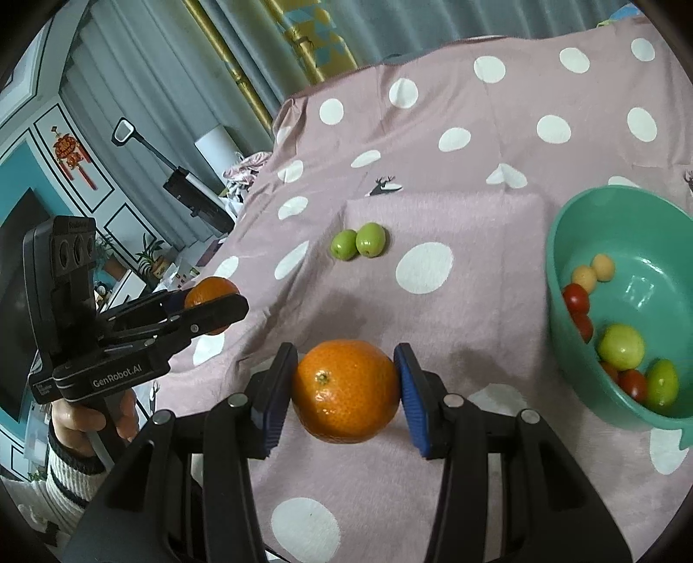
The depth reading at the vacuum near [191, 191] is 1197 mm.
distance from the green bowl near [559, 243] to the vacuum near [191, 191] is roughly 1524 mm
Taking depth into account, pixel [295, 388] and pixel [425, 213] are 278 mm apart.
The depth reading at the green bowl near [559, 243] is 153 mm.
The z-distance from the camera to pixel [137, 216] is 1835 mm.
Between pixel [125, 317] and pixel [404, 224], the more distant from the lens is pixel [404, 224].
